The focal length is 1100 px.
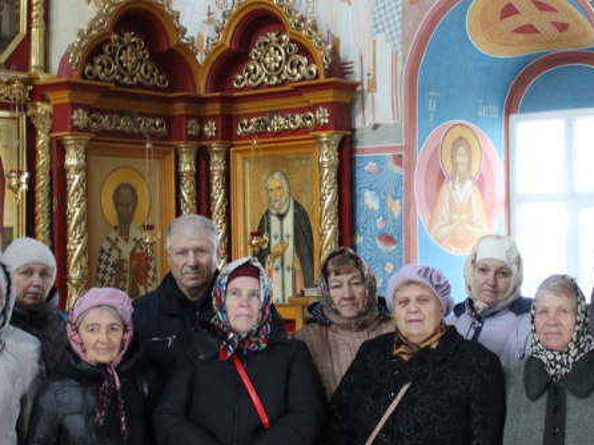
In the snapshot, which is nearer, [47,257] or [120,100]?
[47,257]

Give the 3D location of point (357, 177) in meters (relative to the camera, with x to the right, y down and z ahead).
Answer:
(0.49, -0.36, 8.83)

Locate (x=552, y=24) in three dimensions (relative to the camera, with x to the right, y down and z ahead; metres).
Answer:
(2.00, -1.56, 8.53)

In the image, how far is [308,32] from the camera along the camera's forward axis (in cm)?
860

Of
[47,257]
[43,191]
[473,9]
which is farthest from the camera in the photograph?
[43,191]

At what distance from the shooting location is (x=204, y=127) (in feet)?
30.4

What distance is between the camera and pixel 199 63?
9.35 m

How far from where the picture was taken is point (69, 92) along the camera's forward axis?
27.6ft

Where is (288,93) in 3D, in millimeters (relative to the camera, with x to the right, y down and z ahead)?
(-69, -1033, 8851)

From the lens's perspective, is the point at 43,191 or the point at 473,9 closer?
the point at 473,9

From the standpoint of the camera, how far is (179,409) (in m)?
3.71

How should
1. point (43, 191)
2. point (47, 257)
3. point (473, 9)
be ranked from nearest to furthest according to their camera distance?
point (47, 257)
point (473, 9)
point (43, 191)

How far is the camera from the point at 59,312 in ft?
15.7

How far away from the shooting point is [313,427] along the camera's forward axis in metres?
3.69

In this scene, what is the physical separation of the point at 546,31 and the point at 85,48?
3618 millimetres

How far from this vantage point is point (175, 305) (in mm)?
4442

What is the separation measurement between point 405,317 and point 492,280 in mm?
868

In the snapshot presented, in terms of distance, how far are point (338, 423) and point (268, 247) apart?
5.32 m

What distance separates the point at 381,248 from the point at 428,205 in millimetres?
500

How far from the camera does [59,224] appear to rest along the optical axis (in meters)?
8.80

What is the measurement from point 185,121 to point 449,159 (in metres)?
2.20

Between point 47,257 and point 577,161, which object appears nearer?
point 47,257

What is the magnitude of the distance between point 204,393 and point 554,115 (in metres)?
6.70
